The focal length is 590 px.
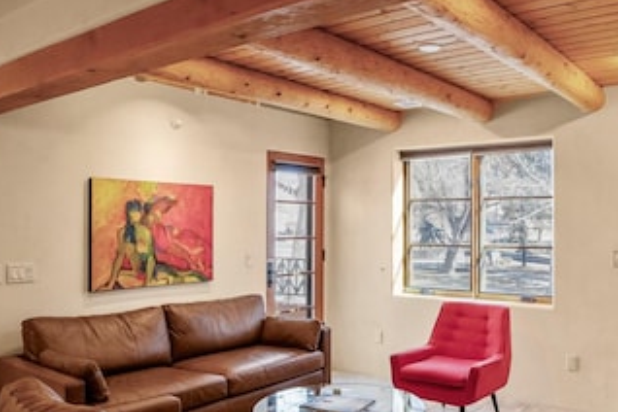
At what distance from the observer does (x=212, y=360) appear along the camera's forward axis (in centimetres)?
422

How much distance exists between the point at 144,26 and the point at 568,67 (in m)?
2.63

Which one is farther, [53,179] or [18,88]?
[53,179]

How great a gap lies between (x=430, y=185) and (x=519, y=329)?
157 cm

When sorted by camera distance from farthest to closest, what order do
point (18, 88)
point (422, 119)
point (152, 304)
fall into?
point (422, 119), point (152, 304), point (18, 88)

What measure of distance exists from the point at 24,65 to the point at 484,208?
3.65m

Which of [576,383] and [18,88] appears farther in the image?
[576,383]

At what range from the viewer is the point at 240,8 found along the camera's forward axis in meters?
2.09

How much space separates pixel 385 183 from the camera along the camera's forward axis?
5.67m

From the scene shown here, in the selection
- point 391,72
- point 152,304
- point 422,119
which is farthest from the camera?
point 422,119

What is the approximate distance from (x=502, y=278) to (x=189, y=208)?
8.85 ft

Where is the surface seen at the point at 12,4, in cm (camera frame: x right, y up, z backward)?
(-141, 96, -311)

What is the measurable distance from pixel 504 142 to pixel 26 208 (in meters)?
3.60

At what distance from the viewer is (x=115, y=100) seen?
175 inches

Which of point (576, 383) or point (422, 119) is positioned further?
point (422, 119)

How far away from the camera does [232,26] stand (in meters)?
2.14

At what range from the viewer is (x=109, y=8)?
2.61m

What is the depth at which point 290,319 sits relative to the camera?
4749mm

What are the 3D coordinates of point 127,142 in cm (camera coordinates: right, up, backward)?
(-128, 44, -448)

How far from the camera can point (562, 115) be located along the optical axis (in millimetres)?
4571

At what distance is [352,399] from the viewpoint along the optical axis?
3.31 meters

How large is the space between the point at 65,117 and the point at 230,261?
170cm

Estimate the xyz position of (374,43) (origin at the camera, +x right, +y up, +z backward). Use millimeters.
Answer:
(403, 964, -3581)
